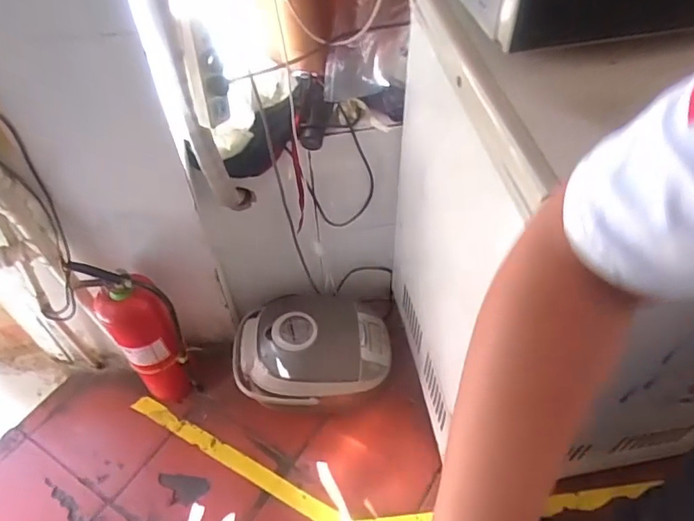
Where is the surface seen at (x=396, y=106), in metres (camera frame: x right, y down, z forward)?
(0.107, -0.333, 1.186)

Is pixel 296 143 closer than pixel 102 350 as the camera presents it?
Yes

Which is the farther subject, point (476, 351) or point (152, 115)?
point (152, 115)

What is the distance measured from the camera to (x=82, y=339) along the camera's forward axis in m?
1.425

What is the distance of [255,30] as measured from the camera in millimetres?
975

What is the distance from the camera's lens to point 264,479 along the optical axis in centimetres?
130.8

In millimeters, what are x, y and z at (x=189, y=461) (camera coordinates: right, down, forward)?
(-385, 490, 1340)

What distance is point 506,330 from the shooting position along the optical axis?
36.1cm

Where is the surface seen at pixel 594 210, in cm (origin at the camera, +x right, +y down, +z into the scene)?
(14.0, -2.8, 30.9)

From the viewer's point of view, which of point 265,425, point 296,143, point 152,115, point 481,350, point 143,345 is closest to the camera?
point 481,350

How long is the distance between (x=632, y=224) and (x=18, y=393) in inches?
64.81

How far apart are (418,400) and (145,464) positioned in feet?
2.286

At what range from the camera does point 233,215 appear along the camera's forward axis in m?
1.264

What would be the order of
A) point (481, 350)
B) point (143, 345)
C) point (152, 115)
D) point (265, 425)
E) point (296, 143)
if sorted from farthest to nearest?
point (265, 425)
point (143, 345)
point (296, 143)
point (152, 115)
point (481, 350)

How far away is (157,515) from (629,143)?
52.22 inches

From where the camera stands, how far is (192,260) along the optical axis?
1.312 metres

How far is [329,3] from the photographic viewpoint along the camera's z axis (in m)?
1.074

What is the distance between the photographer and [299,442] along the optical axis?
137.0 centimetres

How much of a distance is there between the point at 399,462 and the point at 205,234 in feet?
2.380

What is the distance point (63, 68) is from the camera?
2.883 ft

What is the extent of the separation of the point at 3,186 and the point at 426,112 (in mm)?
826

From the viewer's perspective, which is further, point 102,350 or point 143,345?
point 102,350

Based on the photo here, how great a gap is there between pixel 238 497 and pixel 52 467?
487mm
